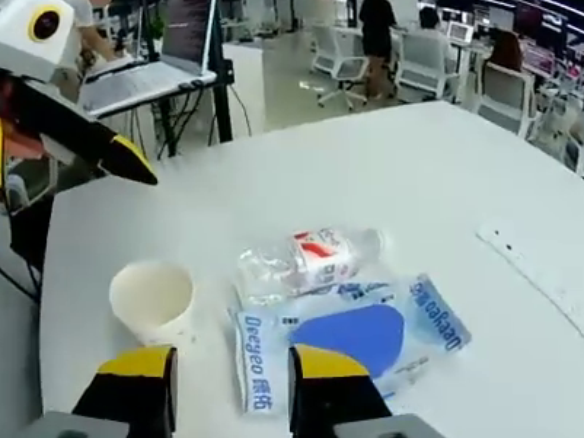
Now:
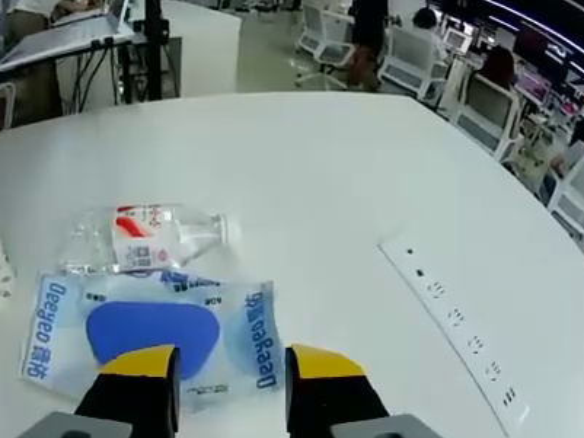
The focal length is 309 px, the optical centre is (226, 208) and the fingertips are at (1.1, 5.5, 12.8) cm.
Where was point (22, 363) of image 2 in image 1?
[245, 399]
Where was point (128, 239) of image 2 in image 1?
[318, 260]
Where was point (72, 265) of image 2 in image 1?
[255, 297]
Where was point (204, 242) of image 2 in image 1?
[367, 253]
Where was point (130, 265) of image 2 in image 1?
[316, 284]
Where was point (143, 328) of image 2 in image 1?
[345, 334]
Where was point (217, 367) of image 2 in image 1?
[410, 346]
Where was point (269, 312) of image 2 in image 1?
[434, 294]
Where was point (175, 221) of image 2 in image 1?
[346, 239]
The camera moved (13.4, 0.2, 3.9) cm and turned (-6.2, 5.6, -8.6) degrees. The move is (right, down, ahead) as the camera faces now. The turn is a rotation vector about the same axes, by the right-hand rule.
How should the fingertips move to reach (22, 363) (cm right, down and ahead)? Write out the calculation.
Same point in image 1: (245, 399)
Lens distortion: too large to triangulate
Depth ≈ 18.3 cm
Right of the camera ≈ -16.3 cm
Down from the camera ≈ 12.4 cm
From the fingertips = (right, down, depth) - fingertips = (-16.3, 12.4, 18.3) - (1.1, 5.5, 12.8) = (-17.4, 6.9, 5.5) cm
If I closed now, would that point be between the fingertips? no
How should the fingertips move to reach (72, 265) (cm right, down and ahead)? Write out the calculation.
Same point in image 1: (255, 297)
Lens distortion: too large to triangulate
Depth ≈ 26.4 cm
Right of the camera ≈ -14.7 cm
Down from the camera ≈ 5.4 cm
From the fingertips = (right, down, depth) - fingertips = (-14.7, 5.4, 26.4) - (1.1, 5.5, 12.8) = (-15.8, -0.1, 13.6) cm
If I closed now, would that point be between the fingertips? no
